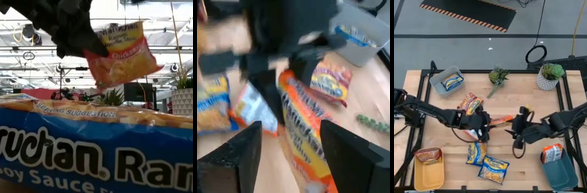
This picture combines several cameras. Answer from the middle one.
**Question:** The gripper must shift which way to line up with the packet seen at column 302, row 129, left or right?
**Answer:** right

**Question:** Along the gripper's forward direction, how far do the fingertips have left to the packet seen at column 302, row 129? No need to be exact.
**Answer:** about 0.04 m

